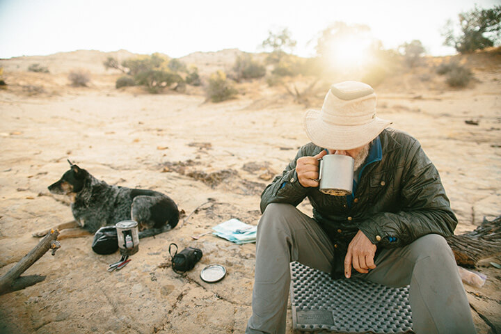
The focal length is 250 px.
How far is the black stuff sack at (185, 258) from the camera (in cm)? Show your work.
Edge pixels: (169, 253), (202, 253)
Physical size ~ 30.8 cm
Size in pixels = 202 - 169 = 33 px
Distance from the camera = focal length * physical size / size in pixels = 250 * 30.8 / 33 = 233.3 cm
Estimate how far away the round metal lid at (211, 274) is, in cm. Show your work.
Edge pixels: (200, 273), (226, 273)
Physical size ~ 23.5 cm
Size in pixels = 226 - 200 = 26 px
Distance from the camera = focal length * physical size / size in pixels = 250 * 23.5 / 26 = 226.0 cm
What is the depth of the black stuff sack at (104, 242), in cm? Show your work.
Edge pixels: (105, 226), (105, 255)
Physical size ~ 29.1 cm
Size in pixels = 255 - 226 = 29 px
Distance from the camera = focal length * physical size / size in pixels = 250 * 29.1 / 29 = 250.9 cm
